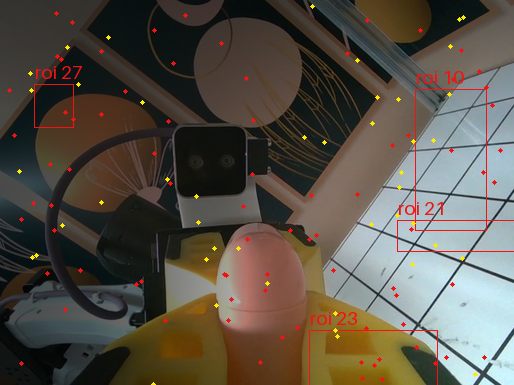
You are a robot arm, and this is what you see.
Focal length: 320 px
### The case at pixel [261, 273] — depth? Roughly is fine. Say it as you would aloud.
seventy-two millimetres

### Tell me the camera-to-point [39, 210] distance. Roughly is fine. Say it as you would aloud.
seven hundred two millimetres

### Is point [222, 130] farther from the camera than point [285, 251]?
yes

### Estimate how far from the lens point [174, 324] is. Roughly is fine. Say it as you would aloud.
seventy-two millimetres

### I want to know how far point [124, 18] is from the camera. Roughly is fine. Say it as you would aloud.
six hundred ninety-eight millimetres

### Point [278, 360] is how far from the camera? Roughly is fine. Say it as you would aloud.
seventy millimetres

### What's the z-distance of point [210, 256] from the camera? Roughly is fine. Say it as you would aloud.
one hundred thirty-one millimetres

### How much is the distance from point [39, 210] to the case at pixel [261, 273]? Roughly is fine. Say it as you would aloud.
seven hundred ninety-six millimetres

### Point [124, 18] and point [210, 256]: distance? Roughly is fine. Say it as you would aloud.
seven hundred fifty-six millimetres

